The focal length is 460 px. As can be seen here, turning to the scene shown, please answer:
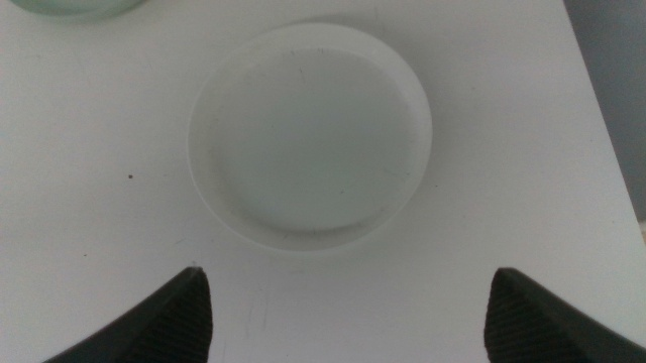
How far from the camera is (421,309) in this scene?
1.077 ft

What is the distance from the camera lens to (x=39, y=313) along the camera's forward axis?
0.348 m

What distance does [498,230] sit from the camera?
339 millimetres

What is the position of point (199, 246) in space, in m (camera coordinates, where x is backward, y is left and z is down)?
(-0.352, 0.095, 0.051)

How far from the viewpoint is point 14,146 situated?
1.281 feet

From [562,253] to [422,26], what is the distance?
214 mm

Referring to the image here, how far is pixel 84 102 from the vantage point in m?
0.399

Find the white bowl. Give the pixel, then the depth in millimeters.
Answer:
[310, 136], 370 millimeters

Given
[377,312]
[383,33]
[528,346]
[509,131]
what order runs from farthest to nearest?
[383,33]
[509,131]
[377,312]
[528,346]

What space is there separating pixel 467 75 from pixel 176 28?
0.855 ft

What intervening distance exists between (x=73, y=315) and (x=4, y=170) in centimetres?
14.0

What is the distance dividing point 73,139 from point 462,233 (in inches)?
12.88

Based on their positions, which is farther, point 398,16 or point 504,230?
point 398,16

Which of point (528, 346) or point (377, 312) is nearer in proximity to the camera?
point (528, 346)

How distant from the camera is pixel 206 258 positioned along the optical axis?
0.349m

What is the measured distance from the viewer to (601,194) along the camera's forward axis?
34.2 centimetres

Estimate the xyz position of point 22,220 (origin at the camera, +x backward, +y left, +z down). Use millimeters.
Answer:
(-369, 242, 32)

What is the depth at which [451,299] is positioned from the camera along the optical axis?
1.078 ft
